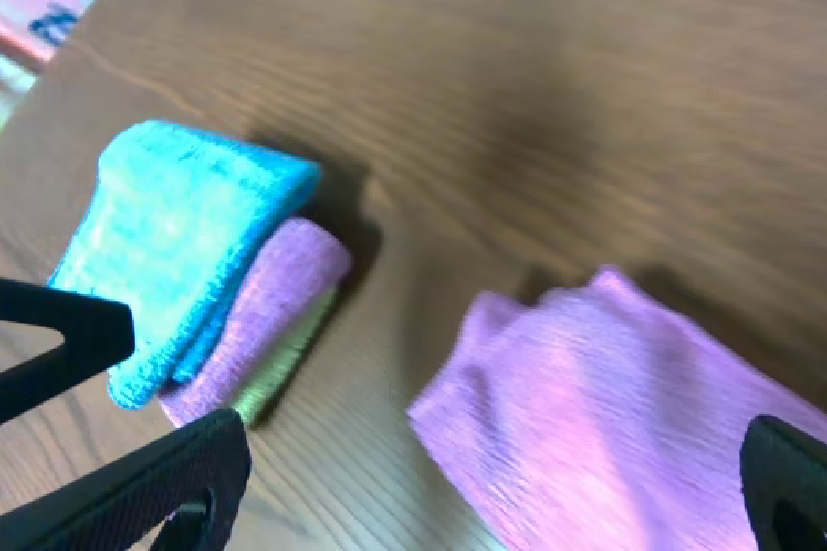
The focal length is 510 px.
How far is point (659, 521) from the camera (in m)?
0.18
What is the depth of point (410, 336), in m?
0.29
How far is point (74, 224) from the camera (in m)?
0.44
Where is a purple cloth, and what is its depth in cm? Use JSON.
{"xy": [301, 265], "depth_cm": 28.1}
